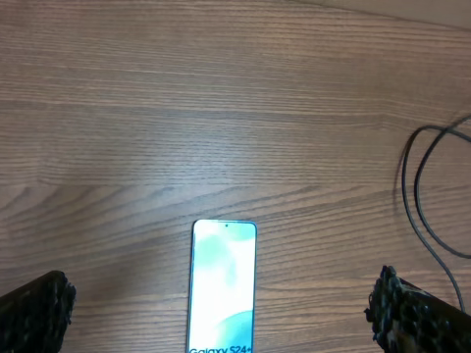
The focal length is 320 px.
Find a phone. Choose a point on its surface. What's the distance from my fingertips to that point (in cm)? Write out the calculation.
Where the fingertips would meet: pixel (223, 289), depth ≈ 9.5 cm
Phone: pixel (224, 238), depth ≈ 36.6 cm
Ahead = object depth - fingertip depth = 36.6 - 9.5 = 27.1 cm
Right of the fingertips ≈ -0.2 cm
Down from the fingertips ≈ 3.7 cm
Distance = √(ahead² + right² + down²) = √(27.1² + (-0.2)² + 3.7²) = 27.4 cm
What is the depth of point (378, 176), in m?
0.442
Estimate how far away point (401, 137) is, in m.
0.460
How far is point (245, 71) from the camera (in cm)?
40.7
